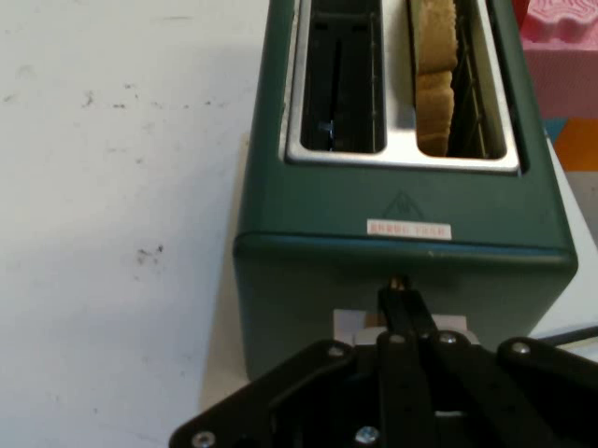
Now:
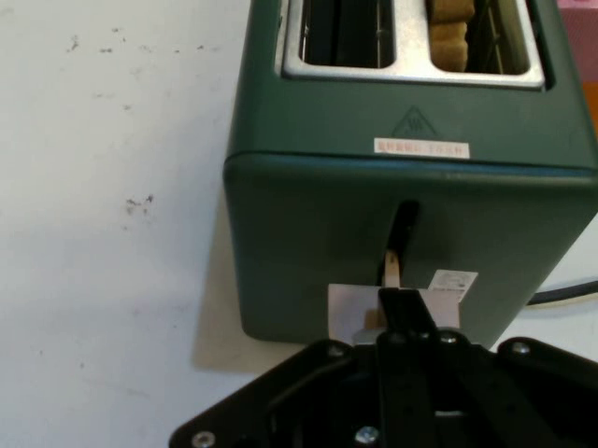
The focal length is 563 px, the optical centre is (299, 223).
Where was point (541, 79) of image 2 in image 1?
[516, 164]
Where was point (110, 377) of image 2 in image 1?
[121, 423]
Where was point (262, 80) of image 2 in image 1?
[267, 165]
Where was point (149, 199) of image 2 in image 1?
[160, 249]
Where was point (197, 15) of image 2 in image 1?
[205, 72]
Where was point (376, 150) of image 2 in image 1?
[368, 231]
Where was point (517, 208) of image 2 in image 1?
[495, 282]
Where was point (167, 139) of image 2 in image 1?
[176, 191]
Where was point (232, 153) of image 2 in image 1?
[240, 232]
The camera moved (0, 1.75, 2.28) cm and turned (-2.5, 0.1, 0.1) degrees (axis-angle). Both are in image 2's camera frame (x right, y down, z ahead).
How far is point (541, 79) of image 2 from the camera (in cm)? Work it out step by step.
In image 1: (516, 164)
Lens distortion: small
With the camera's turn undone = (516, 164) rotated by (2.5, -0.1, -0.1) degrees = (516, 139)
Shift in y = 139 − 79 = 60 px
Pixels from centre = 139 − 223 = -84 px
Depth = (focal length × move down − pixels from centre × move ahead) / shift = (563 × 1.75 − (-84) × 2.28) / 60 = (985.25 − (-191.52)) / 60 = 1176.77 / 60 = 19.6 cm
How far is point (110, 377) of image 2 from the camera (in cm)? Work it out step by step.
In image 1: (121, 423)
Lens distortion: small
With the camera's turn undone = (121, 423) rotated by (2.5, -0.1, -0.1) degrees = (123, 396)
Shift in y = 396 − 377 = 19 px
Pixels from centre = 396 − 223 = 173 px
Depth = (focal length × move down − pixels from centre × move ahead) / shift = (563 × 1.75 − 173 × 2.28) / 19 = (985.25 − 394.44) / 19 = 590.81 / 19 = 31.1 cm
